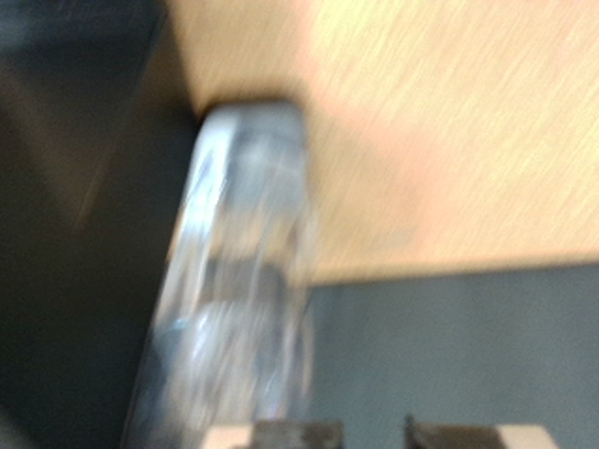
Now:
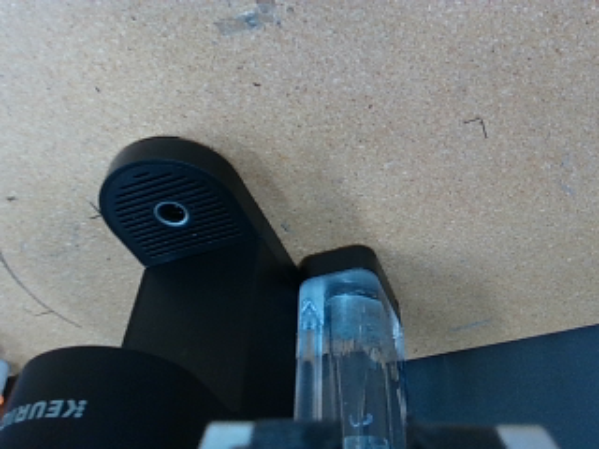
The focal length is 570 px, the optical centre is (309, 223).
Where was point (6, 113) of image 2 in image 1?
out of view
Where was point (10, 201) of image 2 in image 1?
out of view
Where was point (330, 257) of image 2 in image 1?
[244, 104]
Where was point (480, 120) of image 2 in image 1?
out of view
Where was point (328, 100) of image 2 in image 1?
out of view
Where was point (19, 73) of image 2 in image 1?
out of view
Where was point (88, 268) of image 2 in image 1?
out of view
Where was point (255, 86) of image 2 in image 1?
out of view
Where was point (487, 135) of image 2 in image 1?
out of view
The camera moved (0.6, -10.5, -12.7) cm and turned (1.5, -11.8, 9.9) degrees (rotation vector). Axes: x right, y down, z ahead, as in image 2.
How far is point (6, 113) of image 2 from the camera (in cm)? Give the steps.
Same point in image 1: out of view, so can't triangulate
Depth ≈ 45.0 cm
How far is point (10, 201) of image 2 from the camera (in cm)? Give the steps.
Same point in image 1: out of view, so can't triangulate
Depth ≈ 51.7 cm
